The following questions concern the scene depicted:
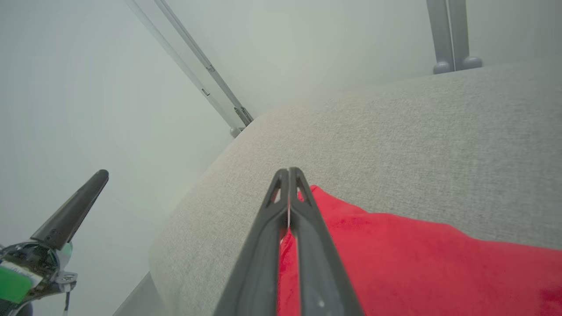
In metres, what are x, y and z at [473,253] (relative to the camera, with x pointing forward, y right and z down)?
(0.144, 0.133, 0.067)

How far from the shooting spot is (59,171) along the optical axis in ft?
2.135

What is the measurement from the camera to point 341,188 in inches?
10.31

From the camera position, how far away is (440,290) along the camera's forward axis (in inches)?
5.51

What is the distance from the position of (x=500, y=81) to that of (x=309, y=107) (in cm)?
31.4

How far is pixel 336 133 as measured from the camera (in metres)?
0.353

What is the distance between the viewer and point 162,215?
0.892m

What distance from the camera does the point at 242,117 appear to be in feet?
4.321

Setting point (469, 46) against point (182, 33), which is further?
point (182, 33)

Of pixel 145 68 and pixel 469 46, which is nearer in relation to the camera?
pixel 469 46

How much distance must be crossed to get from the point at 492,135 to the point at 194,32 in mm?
1238

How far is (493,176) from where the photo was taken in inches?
7.17

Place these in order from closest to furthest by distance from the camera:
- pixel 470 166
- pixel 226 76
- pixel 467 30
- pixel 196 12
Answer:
pixel 470 166
pixel 467 30
pixel 196 12
pixel 226 76

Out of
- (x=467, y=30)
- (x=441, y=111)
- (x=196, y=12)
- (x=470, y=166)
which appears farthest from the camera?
(x=196, y=12)

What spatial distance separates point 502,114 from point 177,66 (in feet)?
3.263

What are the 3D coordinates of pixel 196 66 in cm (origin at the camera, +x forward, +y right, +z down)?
(112.2, -44.0, -46.9)

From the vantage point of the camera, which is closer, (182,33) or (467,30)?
(467,30)

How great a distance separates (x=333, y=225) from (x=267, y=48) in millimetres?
846

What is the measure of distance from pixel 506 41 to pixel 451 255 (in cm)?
58.3

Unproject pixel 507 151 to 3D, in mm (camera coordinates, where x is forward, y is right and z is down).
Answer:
(191, 208, -4)

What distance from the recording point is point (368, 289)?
0.162 metres

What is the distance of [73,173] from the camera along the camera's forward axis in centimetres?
67.8

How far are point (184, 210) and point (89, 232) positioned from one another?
0.530 metres
